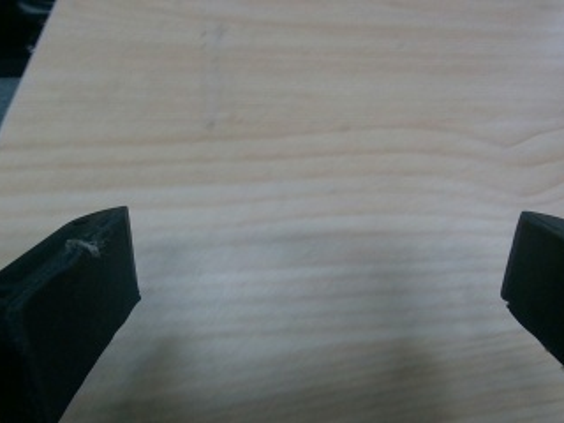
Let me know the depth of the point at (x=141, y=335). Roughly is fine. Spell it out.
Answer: one hundred nine millimetres
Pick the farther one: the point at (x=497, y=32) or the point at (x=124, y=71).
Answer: the point at (x=497, y=32)
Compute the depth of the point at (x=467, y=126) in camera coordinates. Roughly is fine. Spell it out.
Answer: one hundred sixty-one millimetres
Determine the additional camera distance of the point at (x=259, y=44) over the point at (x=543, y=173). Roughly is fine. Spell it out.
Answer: thirty-eight millimetres
